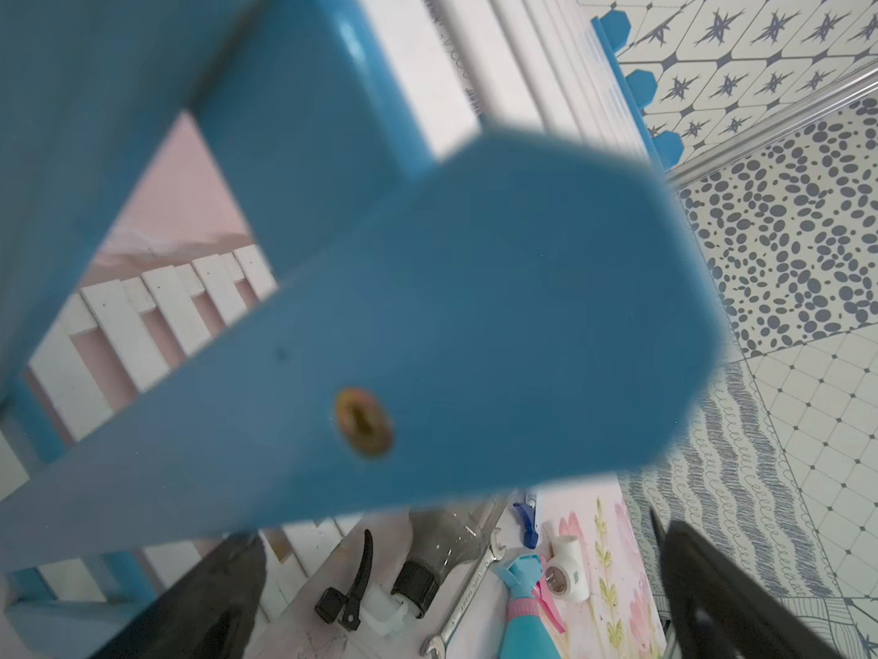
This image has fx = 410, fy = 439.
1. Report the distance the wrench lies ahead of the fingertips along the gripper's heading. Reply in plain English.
126 mm forward.
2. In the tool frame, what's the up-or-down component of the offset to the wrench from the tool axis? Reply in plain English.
300 mm down.
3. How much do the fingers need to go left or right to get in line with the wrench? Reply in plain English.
22 mm left, approximately.
